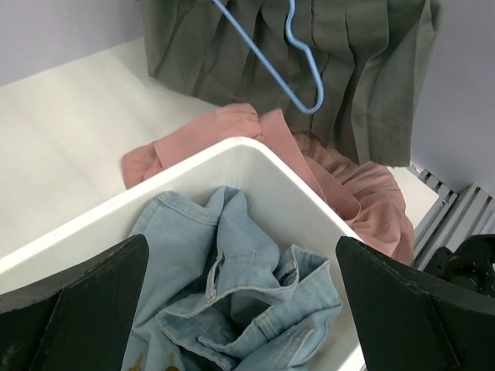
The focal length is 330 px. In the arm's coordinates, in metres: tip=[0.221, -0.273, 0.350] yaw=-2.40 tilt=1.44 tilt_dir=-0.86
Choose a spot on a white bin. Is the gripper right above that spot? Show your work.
White bin: at (285, 208)
Spot straight below the gripper: (196, 342)
Error right in the picture ≈ 0.097 m
Error up in the picture ≈ 0.162 m
Picture right, in the arm's axes = (cos(yaw), sin(yaw)) = (cos(-2.40), sin(-2.40)) = (-0.737, -0.675)
Picture up, in the arm's axes = (-sin(yaw), cos(yaw)) = (0.675, -0.737)
Move = error right · picture right + error up · picture up = 0.097 · (-0.737, -0.675) + 0.162 · (0.675, -0.737) = (0.038, -0.185) m
Target = tip + move = (0.221, -0.273) + (0.038, -0.185) = (0.259, -0.458) m
Length of the move = √(0.038² + (-0.185)²) = 0.189 m
Lined up (within 0.02 m)? 0.189 ≥ 0.02, so no
